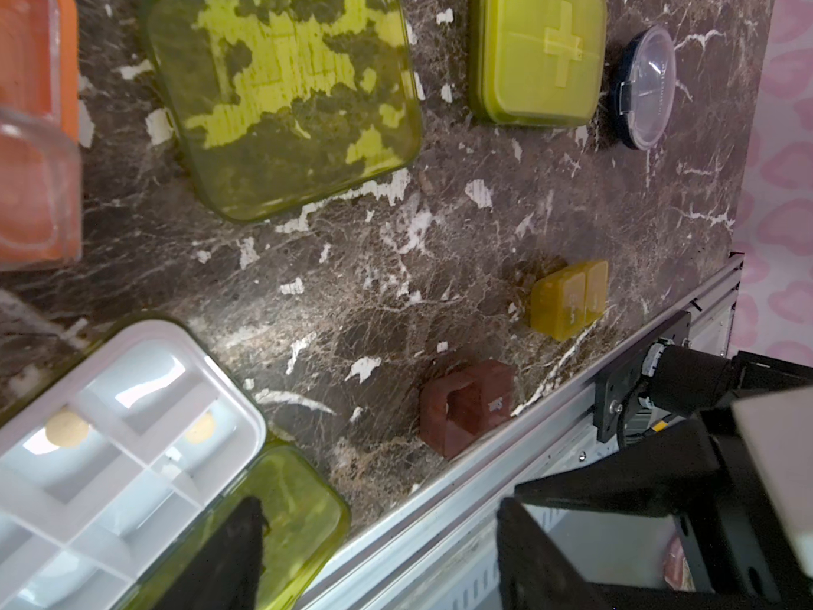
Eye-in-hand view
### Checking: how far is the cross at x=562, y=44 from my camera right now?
From the viewpoint of this photo, the cross at x=562, y=44 is 0.207 m away.

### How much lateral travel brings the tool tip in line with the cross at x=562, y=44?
With respect to the gripper tips, the lateral displacement of the cross at x=562, y=44 is 0.097 m right.

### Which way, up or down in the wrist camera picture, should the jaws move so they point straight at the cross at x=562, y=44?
To line up on the cross at x=562, y=44, the camera view shows the gripper should go up.

